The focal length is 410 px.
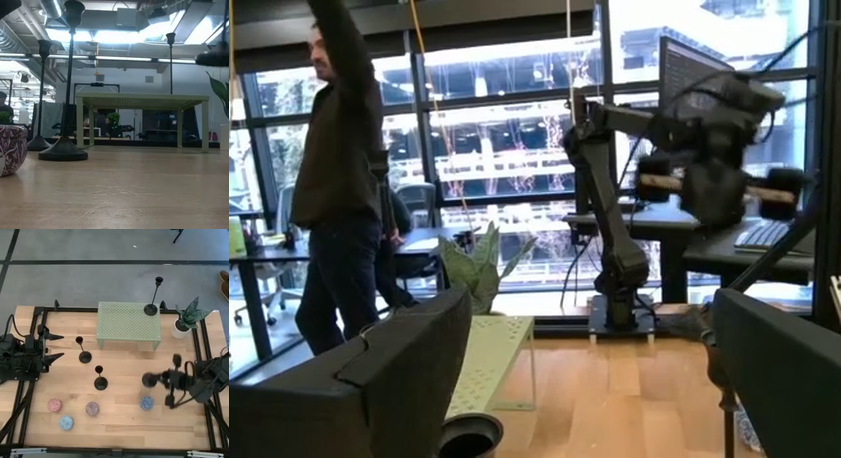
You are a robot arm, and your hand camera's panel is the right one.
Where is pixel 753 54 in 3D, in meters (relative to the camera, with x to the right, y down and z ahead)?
(1.661, -1.331, 3.056)

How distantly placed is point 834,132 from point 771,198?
292 millimetres

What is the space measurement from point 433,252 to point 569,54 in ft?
6.757

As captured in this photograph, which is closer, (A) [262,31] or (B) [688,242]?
(B) [688,242]

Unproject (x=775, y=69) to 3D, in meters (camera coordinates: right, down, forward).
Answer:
(1.826, -1.215, 3.049)

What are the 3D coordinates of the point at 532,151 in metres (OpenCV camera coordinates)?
(-0.012, -0.627, 3.375)

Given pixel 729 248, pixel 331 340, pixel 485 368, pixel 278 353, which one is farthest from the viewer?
pixel 278 353

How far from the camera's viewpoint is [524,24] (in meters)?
3.186

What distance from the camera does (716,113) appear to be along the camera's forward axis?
516mm

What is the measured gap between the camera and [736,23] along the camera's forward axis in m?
3.036

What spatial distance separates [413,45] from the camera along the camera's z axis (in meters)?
3.323

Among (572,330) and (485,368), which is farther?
(572,330)

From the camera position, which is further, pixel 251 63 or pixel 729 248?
pixel 251 63

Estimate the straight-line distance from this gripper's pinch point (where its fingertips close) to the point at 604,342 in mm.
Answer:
684

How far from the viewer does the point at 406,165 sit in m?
3.504

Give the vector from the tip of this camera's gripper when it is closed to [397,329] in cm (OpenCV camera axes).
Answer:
(-4.1, -0.1, -3.0)

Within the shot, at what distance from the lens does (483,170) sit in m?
3.462

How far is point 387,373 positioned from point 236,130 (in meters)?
4.354

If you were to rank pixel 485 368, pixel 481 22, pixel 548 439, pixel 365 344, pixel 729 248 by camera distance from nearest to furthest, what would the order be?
1. pixel 365 344
2. pixel 485 368
3. pixel 548 439
4. pixel 729 248
5. pixel 481 22

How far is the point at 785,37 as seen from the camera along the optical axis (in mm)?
3012

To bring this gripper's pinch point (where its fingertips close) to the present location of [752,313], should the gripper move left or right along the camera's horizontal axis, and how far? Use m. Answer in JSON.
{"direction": "right", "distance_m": 0.032}

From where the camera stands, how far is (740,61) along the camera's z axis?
10.119ft

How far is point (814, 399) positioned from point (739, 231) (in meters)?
1.284

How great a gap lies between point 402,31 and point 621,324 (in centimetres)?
327.4

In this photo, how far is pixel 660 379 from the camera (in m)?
0.618

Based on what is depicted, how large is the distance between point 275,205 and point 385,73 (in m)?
1.485

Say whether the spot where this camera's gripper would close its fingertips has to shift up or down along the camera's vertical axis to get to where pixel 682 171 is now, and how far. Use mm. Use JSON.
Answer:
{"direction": "up", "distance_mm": 90}
